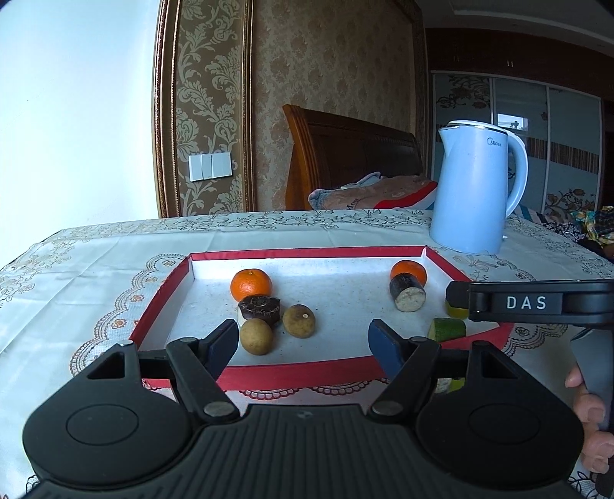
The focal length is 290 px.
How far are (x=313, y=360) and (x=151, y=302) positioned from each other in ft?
0.502

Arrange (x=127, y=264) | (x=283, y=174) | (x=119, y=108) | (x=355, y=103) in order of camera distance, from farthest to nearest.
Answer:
(x=355, y=103) → (x=283, y=174) → (x=119, y=108) → (x=127, y=264)

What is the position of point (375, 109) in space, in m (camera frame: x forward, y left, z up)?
(1.886, -0.529, 1.074)

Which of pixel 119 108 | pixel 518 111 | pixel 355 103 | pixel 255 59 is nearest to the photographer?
pixel 119 108

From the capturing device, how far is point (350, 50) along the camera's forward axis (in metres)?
1.493

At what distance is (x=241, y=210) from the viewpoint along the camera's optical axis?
111.1 centimetres

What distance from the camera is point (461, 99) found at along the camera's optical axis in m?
2.872

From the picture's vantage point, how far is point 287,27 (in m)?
1.067

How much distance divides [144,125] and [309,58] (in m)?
0.960

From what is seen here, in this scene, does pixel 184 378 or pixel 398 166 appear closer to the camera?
pixel 184 378

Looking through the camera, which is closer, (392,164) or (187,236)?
(187,236)

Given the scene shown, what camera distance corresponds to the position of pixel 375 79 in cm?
180.7

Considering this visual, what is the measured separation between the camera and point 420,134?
8.819 feet

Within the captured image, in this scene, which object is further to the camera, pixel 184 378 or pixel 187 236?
pixel 187 236

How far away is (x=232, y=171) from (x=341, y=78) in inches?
39.83

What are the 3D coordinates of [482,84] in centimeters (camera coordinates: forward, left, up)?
(260.7, -223.7, 213.9)

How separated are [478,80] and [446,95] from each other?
1.694 feet

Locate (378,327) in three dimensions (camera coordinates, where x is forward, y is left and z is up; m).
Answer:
(0.125, -0.034, -0.032)

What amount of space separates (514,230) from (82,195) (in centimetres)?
121.9

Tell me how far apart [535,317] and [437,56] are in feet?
13.387

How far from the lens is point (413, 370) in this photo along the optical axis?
76 mm

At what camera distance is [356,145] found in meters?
1.585

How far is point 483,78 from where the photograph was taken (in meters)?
2.567
